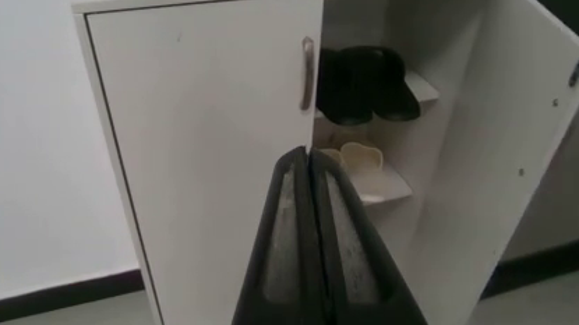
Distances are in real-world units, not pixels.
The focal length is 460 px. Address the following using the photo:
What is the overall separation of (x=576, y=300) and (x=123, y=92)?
1.099 m

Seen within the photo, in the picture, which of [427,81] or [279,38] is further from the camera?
[427,81]

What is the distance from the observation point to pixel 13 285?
2.846 ft

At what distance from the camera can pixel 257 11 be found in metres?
0.443

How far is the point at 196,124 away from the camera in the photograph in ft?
1.609

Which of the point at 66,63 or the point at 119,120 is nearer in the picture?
the point at 119,120

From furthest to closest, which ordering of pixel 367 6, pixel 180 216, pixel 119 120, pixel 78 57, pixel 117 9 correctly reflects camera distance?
pixel 367 6
pixel 78 57
pixel 180 216
pixel 119 120
pixel 117 9

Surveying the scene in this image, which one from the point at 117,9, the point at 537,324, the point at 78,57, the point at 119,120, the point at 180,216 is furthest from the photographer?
the point at 537,324

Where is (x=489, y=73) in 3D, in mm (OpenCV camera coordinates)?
(249, -111, 585)

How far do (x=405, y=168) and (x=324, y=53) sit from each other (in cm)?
24.7

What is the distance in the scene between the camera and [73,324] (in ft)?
3.000

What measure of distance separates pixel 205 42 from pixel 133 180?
176 millimetres

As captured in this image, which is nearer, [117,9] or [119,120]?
[117,9]

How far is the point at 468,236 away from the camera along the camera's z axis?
0.696 meters

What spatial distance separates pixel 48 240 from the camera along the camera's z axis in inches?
32.87

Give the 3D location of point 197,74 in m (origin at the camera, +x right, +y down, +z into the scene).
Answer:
(-0.093, -0.088, 0.457)

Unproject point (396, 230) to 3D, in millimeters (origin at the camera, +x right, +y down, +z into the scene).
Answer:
(198, 128, 850)

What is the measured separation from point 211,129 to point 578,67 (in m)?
0.385

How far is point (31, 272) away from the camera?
0.865 meters

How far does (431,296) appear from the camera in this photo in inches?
31.91

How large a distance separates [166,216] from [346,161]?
0.376 metres

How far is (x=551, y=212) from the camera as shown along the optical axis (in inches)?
34.82

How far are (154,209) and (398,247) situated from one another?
496 mm
